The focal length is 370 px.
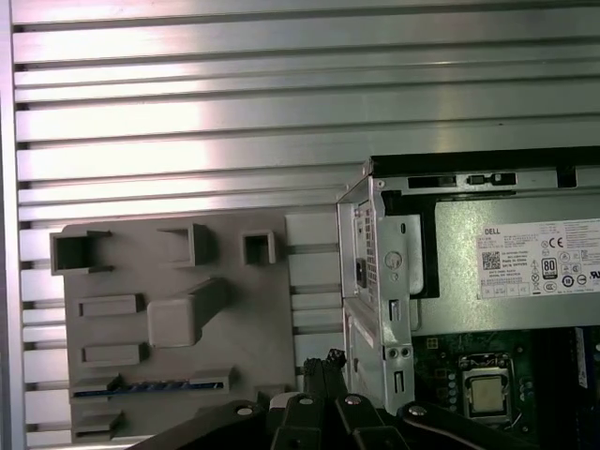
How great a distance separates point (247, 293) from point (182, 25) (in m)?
0.278

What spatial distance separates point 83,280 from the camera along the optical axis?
0.358m

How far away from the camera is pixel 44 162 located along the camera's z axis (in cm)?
36.9

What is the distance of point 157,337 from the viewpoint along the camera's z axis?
0.724ft

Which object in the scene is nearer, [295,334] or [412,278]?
[412,278]

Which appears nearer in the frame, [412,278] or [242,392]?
[412,278]

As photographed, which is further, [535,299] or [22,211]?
[22,211]

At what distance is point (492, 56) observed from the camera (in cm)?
37.6

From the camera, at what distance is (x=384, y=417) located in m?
0.110

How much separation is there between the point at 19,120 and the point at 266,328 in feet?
1.066

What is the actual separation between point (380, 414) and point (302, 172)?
28.5 cm

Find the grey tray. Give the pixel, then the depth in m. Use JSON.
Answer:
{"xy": [254, 310], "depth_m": 0.361}

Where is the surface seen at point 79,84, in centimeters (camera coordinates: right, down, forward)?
(-22.3, -14.7, 37.3)

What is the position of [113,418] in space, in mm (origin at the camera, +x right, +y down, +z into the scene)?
(-172, 176, 342)

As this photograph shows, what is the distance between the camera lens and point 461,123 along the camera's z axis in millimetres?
374

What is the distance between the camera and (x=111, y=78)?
0.372m

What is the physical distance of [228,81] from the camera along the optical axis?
0.372 meters

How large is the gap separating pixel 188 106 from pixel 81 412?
0.317m
